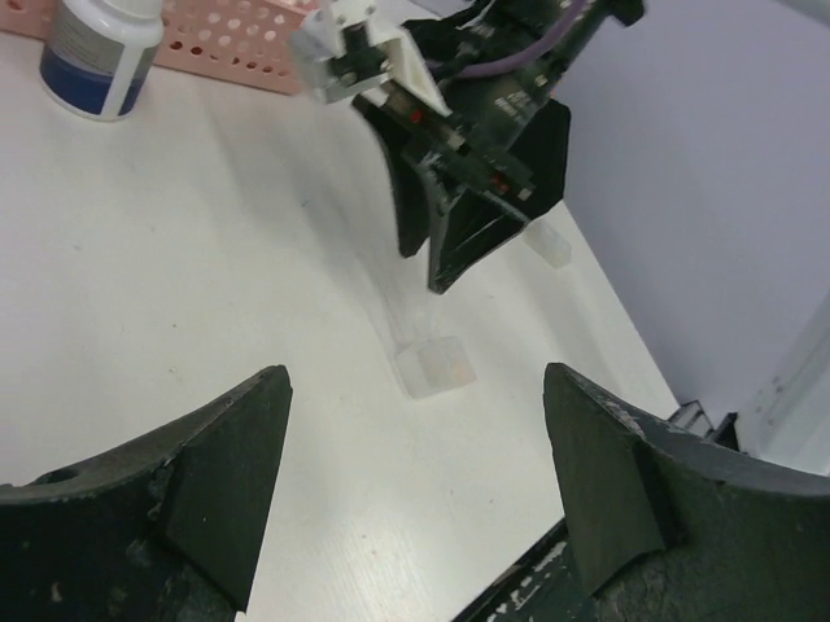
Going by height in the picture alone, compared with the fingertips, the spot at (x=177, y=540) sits lower.
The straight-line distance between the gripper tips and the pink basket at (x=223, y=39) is 13 inches.
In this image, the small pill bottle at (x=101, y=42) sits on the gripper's left.
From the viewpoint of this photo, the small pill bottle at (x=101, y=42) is 10 inches away.
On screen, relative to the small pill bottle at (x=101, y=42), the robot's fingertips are lower.
